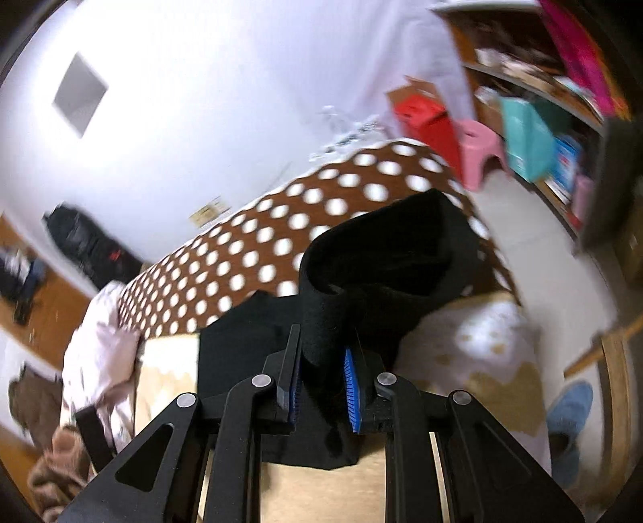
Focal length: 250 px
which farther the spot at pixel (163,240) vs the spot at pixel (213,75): spot at pixel (163,240)
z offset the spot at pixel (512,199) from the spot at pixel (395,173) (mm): 337
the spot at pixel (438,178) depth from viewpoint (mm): 292
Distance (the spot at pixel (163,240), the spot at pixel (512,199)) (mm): 1815
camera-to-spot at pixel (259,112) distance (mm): 826
